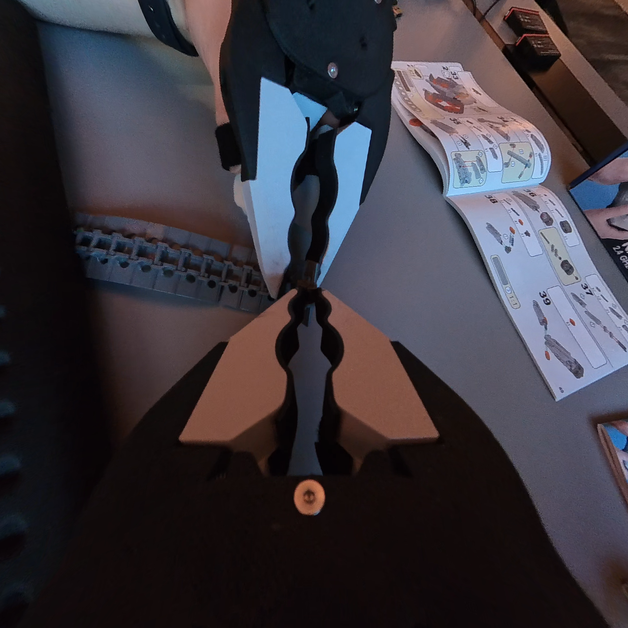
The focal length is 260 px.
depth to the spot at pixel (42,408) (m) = 0.112
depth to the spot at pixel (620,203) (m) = 0.247
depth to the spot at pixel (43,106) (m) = 0.168
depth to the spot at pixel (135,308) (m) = 0.154
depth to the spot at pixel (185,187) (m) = 0.187
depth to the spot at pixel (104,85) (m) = 0.201
